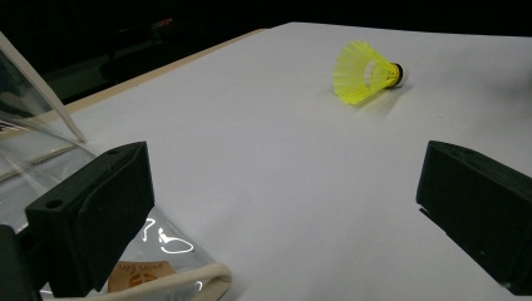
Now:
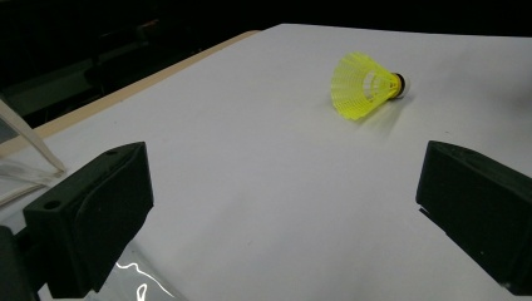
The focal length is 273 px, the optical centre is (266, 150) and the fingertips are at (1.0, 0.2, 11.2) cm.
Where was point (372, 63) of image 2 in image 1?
[371, 51]
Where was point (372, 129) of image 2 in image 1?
[369, 113]
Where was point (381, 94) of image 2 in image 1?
[380, 82]
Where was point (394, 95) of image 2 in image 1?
[392, 84]
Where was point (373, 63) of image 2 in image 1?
[372, 51]
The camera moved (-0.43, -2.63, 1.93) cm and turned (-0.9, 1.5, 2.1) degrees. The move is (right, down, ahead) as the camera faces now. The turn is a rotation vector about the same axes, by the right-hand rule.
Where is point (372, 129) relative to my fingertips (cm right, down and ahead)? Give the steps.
Match in image 1: (369, 113)
Lens distortion: small
Corrected for the turn = (369, 113) rotated by (0.9, -1.5, -2.1) degrees = (360, 105)
Shift in y = 105 − 129 = -24 px
Pixels from centre = 105 − 150 = -45 px
Depth = (focal length × move down − pixels from centre × move ahead) / shift = (273 × (-2.63) − (-45) × 1.93) / (-24) = (-717.99 − (-86.85)) / (-24) = -631.14 / (-24) = 26.3 cm
Right of the camera = (x − centre x) × depth / focal length = (372 − 266) × 26.3 / 273 = 10.2 cm
Down from the camera = (y − centre y) × depth / focal length = (129 − 150) × 26.3 / 273 = -2.0 cm
Offset = (right, down, depth) − fingertips = (10.2, -2.0, 26.3) − (1.0, 0.2, 11.2) = (9.2, -2.2, 15.1) cm
Is that point where the fingertips would close? no
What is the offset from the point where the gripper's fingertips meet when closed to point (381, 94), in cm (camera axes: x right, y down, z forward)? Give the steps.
Match in image 1: (380, 82)
Lens distortion: small
Corrected for the turn = (380, 82) rotated by (0.9, -1.5, -2.1) degrees = (370, 74)
Shift in y = 74 − 94 = -20 px
Pixels from centre = 74 − 150 = -76 px
Depth = (focal length × move down − pixels from centre × move ahead) / shift = (273 × (-2.63) − (-76) × 1.93) / (-20) = (-717.99 − (-146.68)) / (-20) = -571.31 / (-20) = 28.6 cm
Right of the camera = (x − centre x) × depth / focal length = (381 − 266) × 28.6 / 273 = 12.0 cm
Down from the camera = (y − centre y) × depth / focal length = (94 − 150) × 28.6 / 273 = -5.9 cm
Offset = (right, down, depth) − fingertips = (12.0, -5.9, 28.6) − (1.0, 0.2, 11.2) = (11.0, -6.1, 17.4) cm
Is that point where the fingertips would close? no
